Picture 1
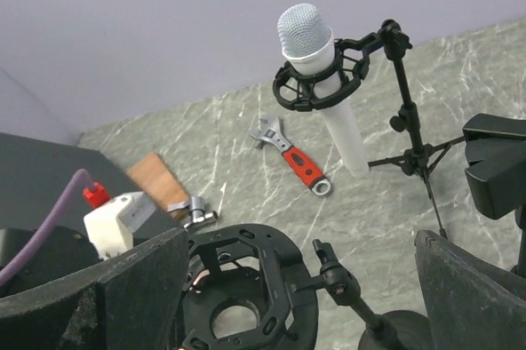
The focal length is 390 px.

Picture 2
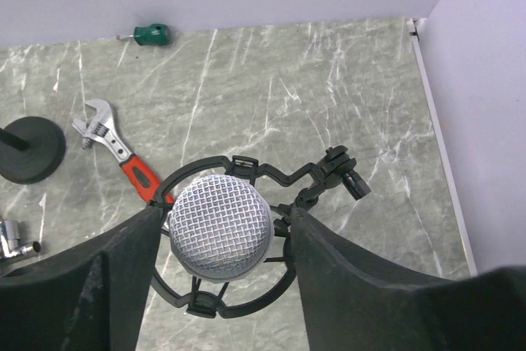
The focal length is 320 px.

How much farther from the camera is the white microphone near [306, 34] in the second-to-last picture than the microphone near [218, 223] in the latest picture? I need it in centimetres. 20.9 centimeters.
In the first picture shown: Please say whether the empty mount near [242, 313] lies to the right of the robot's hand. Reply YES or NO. NO.
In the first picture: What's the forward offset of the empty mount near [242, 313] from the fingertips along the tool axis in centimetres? Approximately 2.7 centimeters.
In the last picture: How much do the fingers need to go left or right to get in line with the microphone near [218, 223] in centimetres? Left: 0.1 centimeters.
